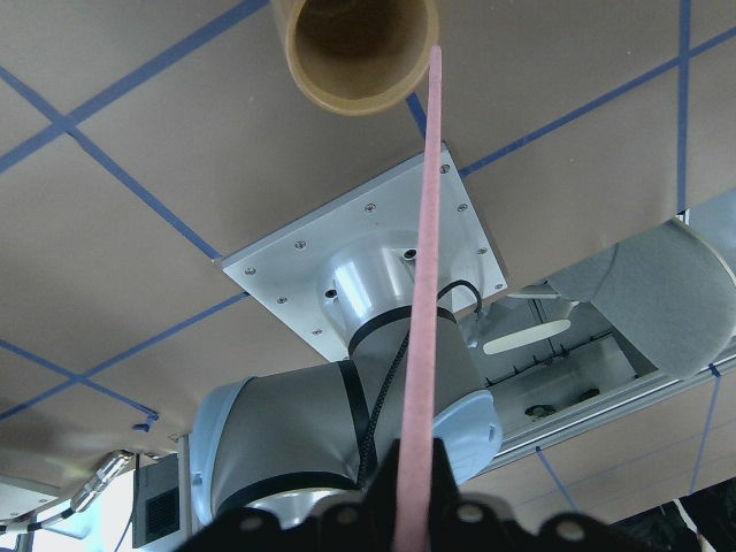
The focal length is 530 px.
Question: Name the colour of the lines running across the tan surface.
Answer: Blue

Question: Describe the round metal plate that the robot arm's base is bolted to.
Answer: The plate is angular, not round.

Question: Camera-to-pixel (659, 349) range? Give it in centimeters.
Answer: 108.2

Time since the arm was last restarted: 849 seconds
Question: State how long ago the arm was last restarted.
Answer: 849 seconds

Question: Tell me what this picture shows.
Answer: A long, thin stick points towards a round, open container on a surface marked with lines, with a robot arm's base bolted to a metal plate nearby.

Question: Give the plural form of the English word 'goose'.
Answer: The plural of 'goose' is 'geese'.

